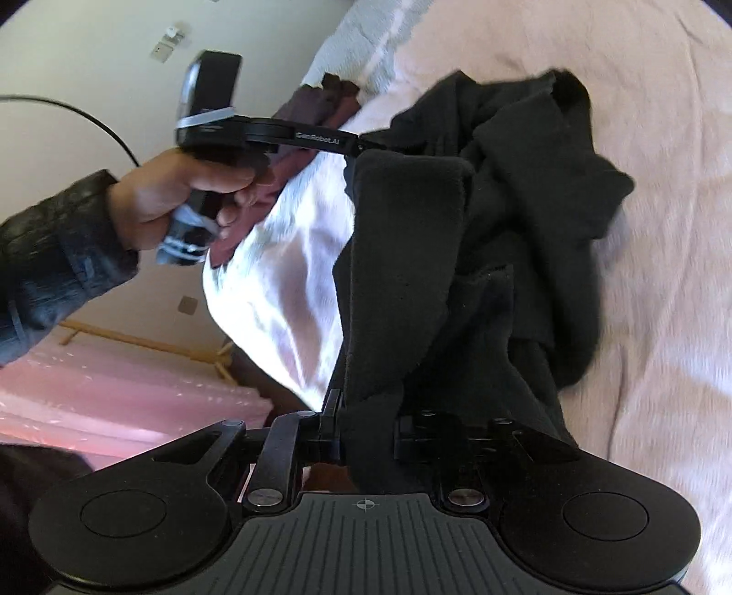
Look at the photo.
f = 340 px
Along the camera's viewing axis, the spot at (535, 308) is 0.207 m out.
The scene depth at the spot at (327, 92) is 0.494 m.
Of the spot at (637, 390) and the spot at (281, 92), the more remote from the camera is the spot at (281, 92).
The spot at (280, 285) sits deeper in the scene than the spot at (196, 177), by 0.246 m.
